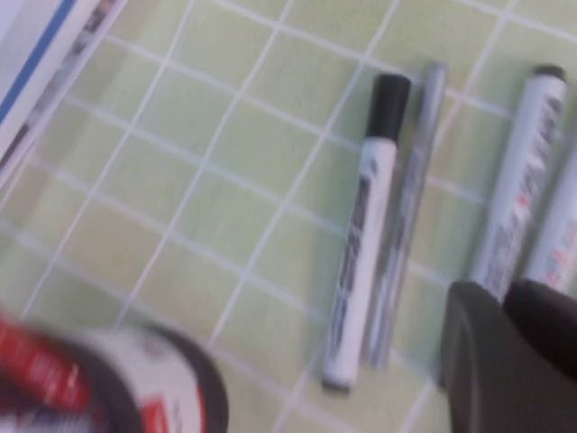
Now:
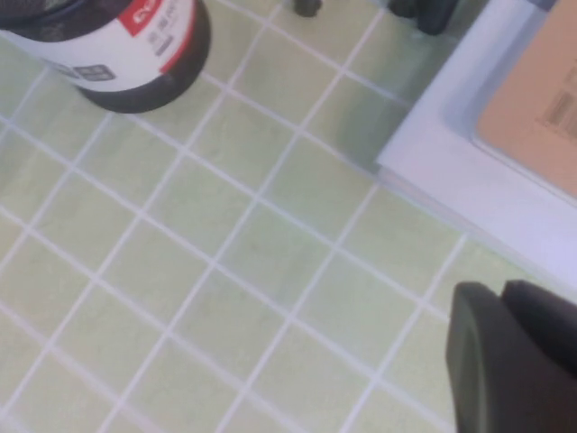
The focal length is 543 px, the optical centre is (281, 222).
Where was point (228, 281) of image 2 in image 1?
out of view
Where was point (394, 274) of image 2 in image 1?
out of view
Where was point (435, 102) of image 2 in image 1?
out of view
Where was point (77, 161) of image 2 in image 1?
out of view
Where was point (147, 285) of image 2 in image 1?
out of view
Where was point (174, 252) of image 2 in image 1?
out of view
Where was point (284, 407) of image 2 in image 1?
out of view
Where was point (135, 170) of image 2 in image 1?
out of view
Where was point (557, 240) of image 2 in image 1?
out of view
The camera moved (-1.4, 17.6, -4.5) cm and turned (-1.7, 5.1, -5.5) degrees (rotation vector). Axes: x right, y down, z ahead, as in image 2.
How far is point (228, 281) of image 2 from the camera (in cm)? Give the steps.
Match in image 1: out of view, so can't triangulate
Depth ≈ 27.2 cm
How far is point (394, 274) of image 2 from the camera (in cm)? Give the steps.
Match in image 1: out of view, so can't triangulate
Depth ≈ 26.0 cm
